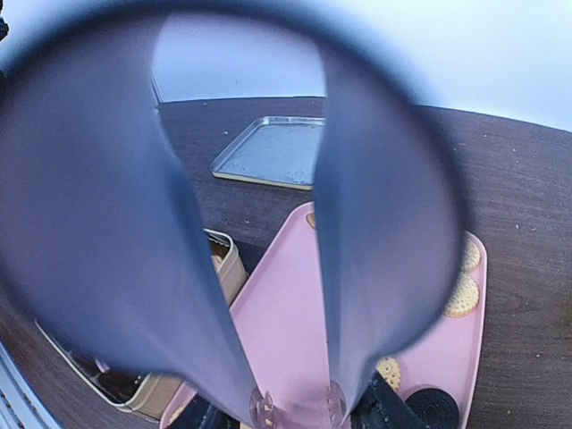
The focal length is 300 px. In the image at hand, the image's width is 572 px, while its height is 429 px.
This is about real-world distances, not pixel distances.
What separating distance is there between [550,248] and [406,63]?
436mm

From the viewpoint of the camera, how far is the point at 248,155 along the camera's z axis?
484mm

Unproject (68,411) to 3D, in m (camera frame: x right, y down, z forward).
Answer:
(-0.225, 0.202, 0.202)

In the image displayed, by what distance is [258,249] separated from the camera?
13.12 inches

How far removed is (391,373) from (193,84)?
801 millimetres

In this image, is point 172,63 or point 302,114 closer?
point 302,114

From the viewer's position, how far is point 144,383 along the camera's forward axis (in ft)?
0.580

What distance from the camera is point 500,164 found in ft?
1.244

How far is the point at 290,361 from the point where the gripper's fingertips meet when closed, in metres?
0.156

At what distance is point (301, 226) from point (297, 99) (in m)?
0.396

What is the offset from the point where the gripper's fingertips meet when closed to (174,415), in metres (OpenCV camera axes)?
(-0.095, 0.110, 0.103)

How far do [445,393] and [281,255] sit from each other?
0.208m

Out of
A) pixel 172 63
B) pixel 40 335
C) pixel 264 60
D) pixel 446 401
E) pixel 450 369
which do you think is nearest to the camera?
pixel 446 401

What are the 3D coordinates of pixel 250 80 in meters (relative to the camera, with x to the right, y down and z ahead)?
(-0.096, -0.319, 0.684)

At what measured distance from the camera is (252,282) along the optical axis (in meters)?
0.292

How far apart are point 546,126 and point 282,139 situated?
548 mm

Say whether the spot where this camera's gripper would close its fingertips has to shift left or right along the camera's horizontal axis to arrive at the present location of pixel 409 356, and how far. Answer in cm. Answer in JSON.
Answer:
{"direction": "right", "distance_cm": 9.6}

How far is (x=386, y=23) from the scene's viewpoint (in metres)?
0.489

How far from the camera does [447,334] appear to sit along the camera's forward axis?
22.1 cm

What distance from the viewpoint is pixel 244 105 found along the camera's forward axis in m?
0.661

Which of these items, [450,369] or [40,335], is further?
[40,335]

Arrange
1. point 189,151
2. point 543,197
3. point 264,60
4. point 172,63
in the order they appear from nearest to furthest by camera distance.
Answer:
point 543,197 < point 189,151 < point 264,60 < point 172,63

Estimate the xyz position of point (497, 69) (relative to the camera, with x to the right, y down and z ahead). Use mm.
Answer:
(403, -279, 449)

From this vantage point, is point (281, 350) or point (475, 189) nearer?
point (281, 350)

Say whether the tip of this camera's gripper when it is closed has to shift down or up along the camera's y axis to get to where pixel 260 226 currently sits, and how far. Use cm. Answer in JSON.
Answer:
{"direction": "up", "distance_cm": 3.8}

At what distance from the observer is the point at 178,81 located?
763 mm
